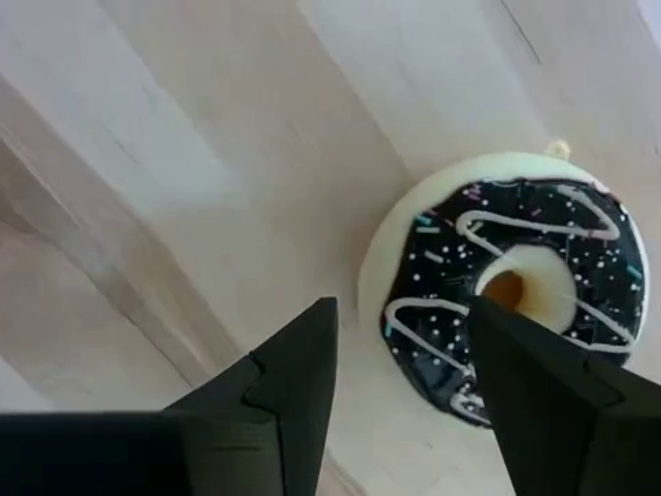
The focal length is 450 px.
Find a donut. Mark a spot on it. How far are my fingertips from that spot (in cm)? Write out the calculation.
Where the fingertips would meet: at (413, 321), depth ~ 10.9 cm
Donut: at (508, 229), depth ~ 11.4 cm
Ahead = object depth - fingertip depth = 11.4 - 10.9 = 0.5 cm
Right of the fingertips ~ 2.5 cm
Down from the fingertips ~ -2.3 cm
Total distance = sqrt(ahead**2 + right**2 + down**2) = sqrt(0.5**2 + 2.5**2 + (-2.3)**2) = 3.4 cm
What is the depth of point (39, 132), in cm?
12.4
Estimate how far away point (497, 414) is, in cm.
9.1
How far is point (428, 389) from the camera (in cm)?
12.0
